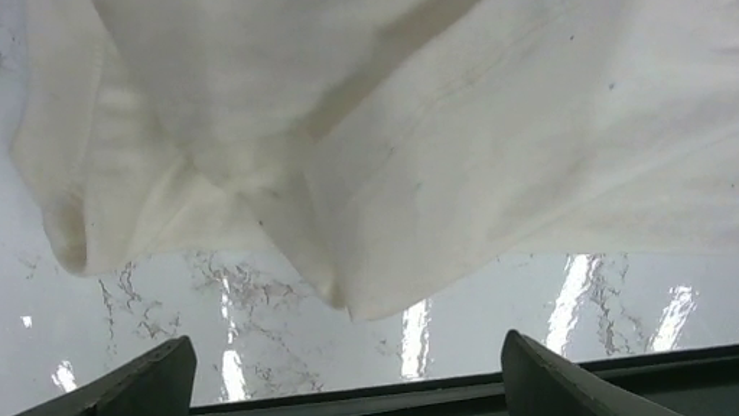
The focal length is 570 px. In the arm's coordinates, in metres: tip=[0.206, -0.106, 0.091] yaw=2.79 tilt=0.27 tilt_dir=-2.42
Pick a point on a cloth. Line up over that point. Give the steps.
Cloth: at (396, 109)
Going straight down, the gripper lands at: (317, 195)
Offset right in the picture ≈ 0.029 m
Offset up in the picture ≈ 0.034 m
Picture right, in the arm's axes = (cos(yaw), sin(yaw)) = (cos(2.79), sin(2.79)) = (-0.939, 0.344)
Picture up, in the arm's axes = (-sin(yaw), cos(yaw)) = (-0.344, -0.939)
Move = offset right × picture right + offset up × picture up = 0.029 × (-0.939, 0.344) + 0.034 × (-0.344, -0.939) = (-0.039, -0.022) m
Goal = tip + move = (0.206, -0.106) + (-0.039, -0.022) = (0.167, -0.128) m
Length of the move = √((-0.039)² + (-0.022)²) = 0.045 m
Lined up to begin with (within 0.02 m)? 0.045 ≥ 0.02, so no
